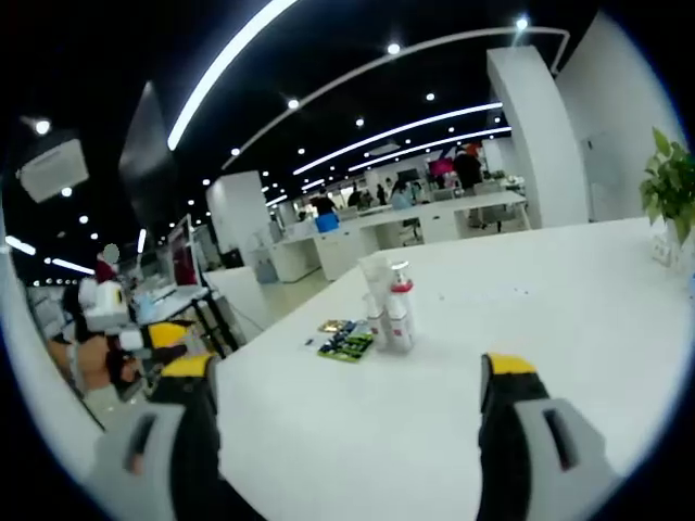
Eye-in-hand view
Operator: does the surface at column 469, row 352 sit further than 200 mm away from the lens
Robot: Yes
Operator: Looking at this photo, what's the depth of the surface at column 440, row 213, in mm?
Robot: 2176
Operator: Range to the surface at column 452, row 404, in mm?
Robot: 246
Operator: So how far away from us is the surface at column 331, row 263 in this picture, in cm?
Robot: 313.7
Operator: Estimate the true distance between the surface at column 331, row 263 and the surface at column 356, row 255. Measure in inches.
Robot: 16.6
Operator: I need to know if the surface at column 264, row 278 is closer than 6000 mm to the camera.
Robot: Yes
